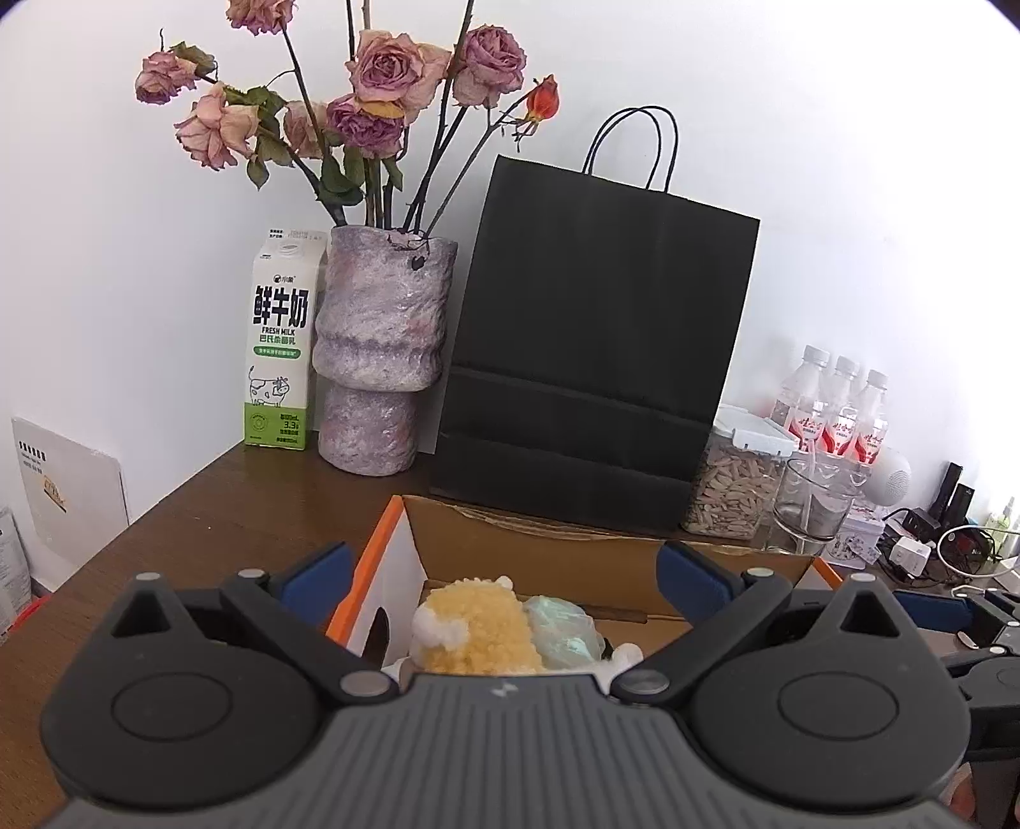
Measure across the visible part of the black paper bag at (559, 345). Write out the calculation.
Physical span ≈ 25.2 cm
Opposite edges: (459, 323), (723, 381)
Apparent span = √((723 − 459)² + (381 − 323)²) = 270 px
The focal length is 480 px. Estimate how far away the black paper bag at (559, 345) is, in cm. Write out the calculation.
Distance = focal length × physical span / apparent span = 480 × 25.2 / 270 = 44.8 cm
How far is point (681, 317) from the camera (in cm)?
40.5
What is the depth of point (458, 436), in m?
0.452
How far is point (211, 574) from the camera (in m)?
0.281
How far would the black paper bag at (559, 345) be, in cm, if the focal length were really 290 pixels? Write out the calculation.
Distance = focal length × physical span / apparent span = 290 × 25.2 / 270 = 27.1 cm
